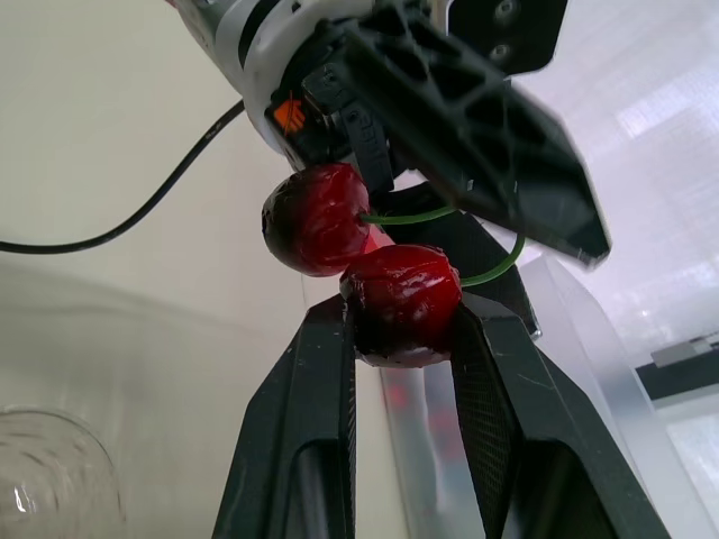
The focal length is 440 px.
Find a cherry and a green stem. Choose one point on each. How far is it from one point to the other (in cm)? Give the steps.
Cherry: pixel (316, 230), depth ~ 10.6 cm
Green stem: pixel (375, 219), depth ~ 11.3 cm
Offset across the image ~ 1.5 cm
Depth offset = 11.3 - 10.6 = 0.7 cm
Total distance = sqrt(offset across the image**2 + depth offset**2) = sqrt(1.5**2 + 0.7**2) = 1.7 cm
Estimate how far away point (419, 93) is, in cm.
8.5
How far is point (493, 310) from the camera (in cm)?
8.2
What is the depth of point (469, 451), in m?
0.08
